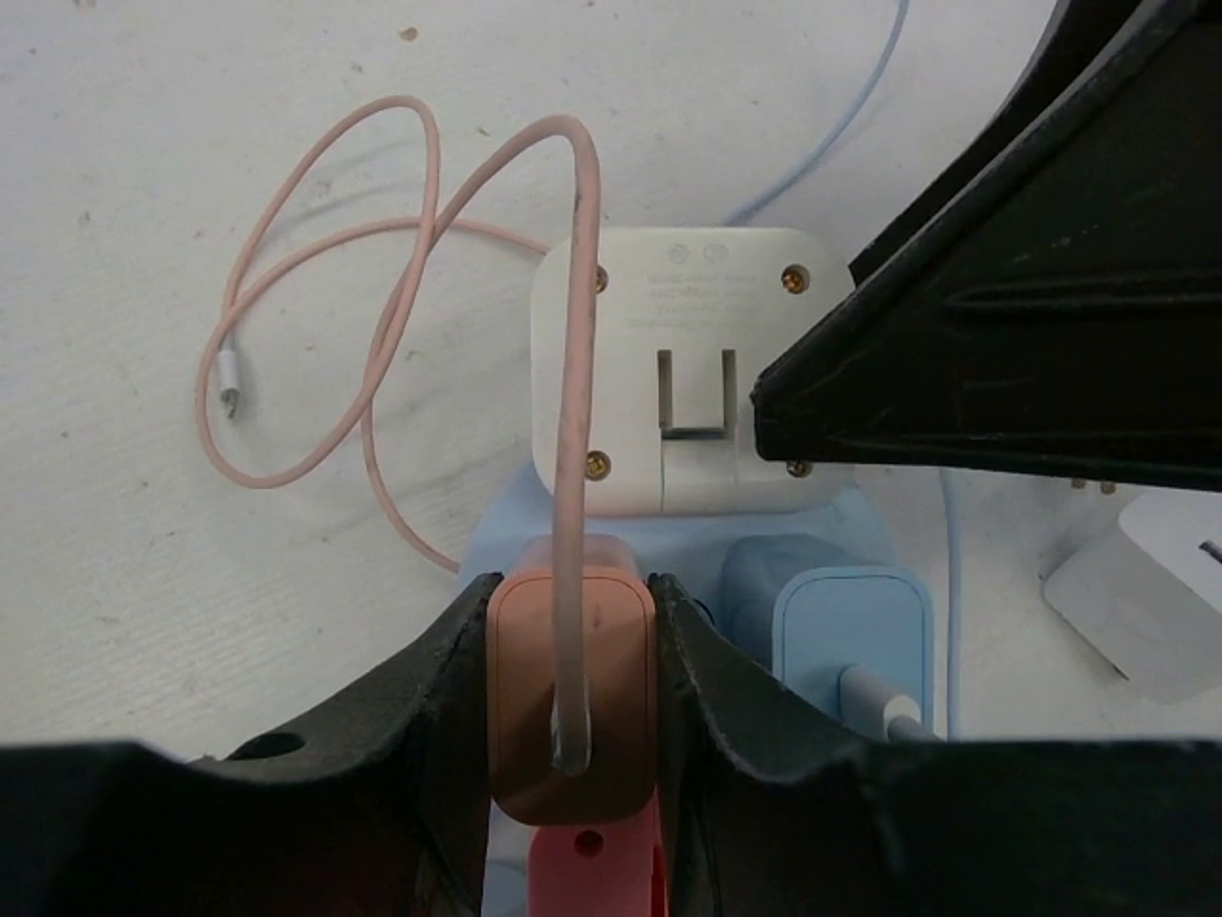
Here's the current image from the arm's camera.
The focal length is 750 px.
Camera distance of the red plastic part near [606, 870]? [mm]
It's about 141 mm away.
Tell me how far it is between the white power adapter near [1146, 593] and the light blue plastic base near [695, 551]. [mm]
approx 161 mm
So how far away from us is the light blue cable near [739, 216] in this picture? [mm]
The depth is 280 mm.
